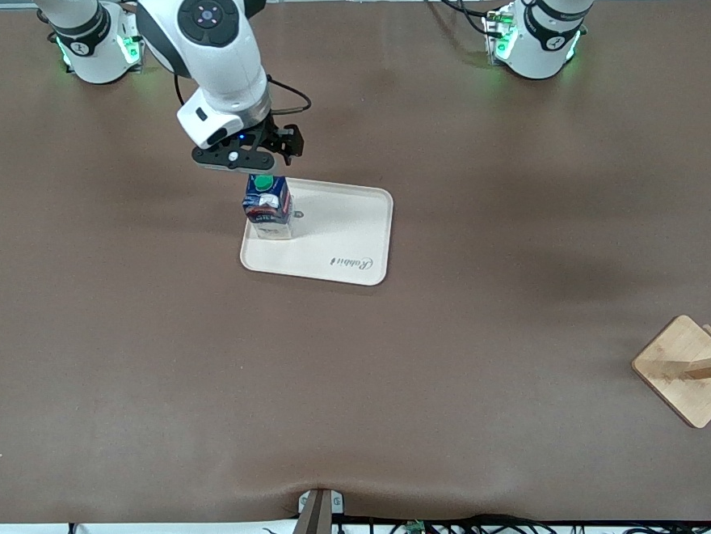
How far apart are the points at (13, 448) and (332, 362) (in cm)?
62.1
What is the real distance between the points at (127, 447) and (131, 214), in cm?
47.7
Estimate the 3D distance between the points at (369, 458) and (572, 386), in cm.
41.1
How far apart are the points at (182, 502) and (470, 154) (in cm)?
92.1
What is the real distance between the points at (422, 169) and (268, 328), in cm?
48.8
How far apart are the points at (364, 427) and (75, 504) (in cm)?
54.3
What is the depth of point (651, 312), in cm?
106.2
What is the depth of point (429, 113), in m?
1.24
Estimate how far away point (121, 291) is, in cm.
110.5
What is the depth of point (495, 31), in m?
1.29
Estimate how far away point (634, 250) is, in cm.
111.3
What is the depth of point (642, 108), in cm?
123.0
